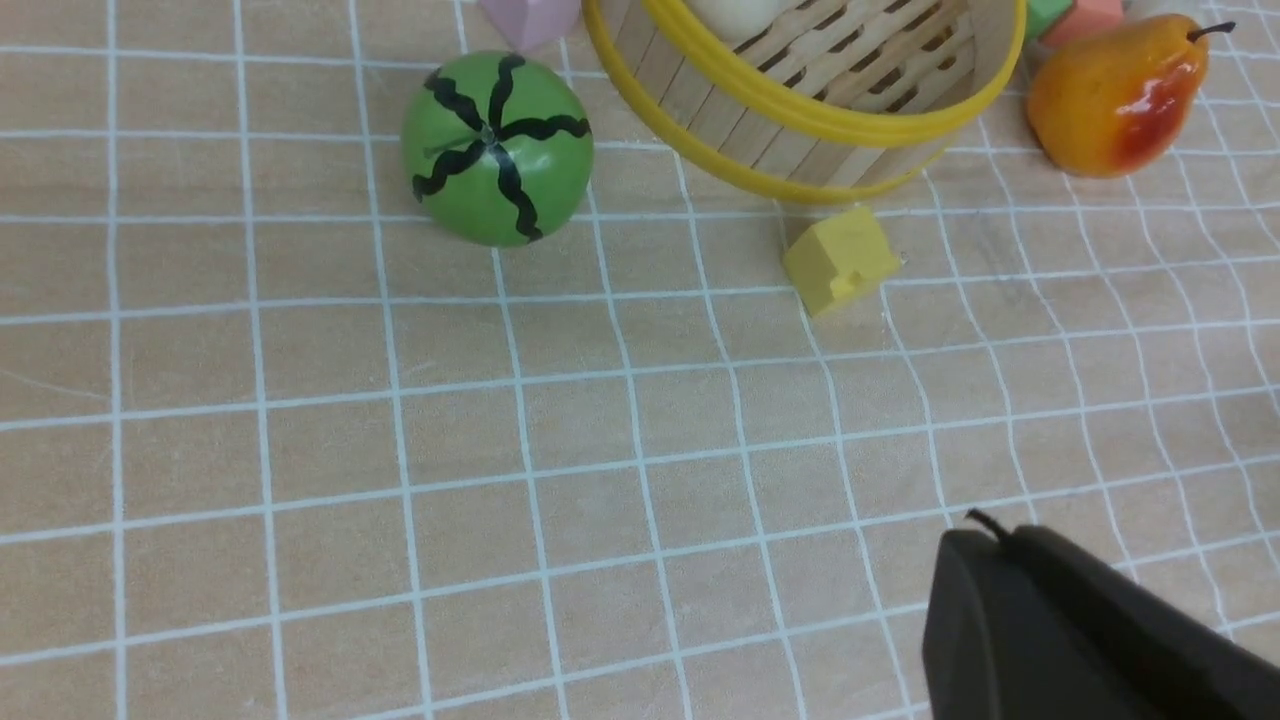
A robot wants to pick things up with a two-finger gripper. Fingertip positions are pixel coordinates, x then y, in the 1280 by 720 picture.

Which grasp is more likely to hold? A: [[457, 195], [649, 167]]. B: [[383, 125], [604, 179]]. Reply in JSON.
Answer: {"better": "B", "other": "finger_hits_object"}

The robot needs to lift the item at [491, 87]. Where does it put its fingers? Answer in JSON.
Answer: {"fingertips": [[386, 112], [601, 193]]}

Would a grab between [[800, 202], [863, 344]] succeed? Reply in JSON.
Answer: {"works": false, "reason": "blocked"}

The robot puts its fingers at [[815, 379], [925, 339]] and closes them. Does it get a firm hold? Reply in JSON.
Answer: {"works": false, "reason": "misses"}

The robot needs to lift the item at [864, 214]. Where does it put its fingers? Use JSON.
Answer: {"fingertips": [[774, 311], [900, 273]]}

